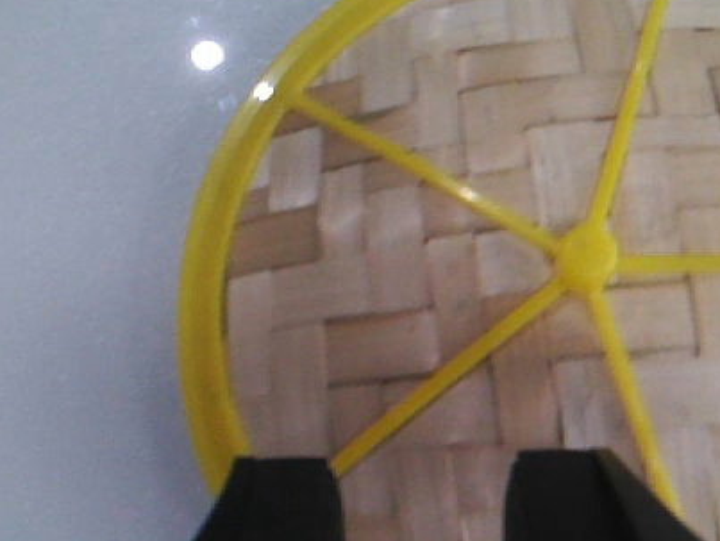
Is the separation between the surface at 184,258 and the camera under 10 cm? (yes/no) No
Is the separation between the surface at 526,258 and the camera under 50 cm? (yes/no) Yes
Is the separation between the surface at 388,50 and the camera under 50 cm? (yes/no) Yes
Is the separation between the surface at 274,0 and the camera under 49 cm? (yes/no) Yes
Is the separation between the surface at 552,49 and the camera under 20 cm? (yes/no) No
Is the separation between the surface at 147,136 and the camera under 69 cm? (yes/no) Yes
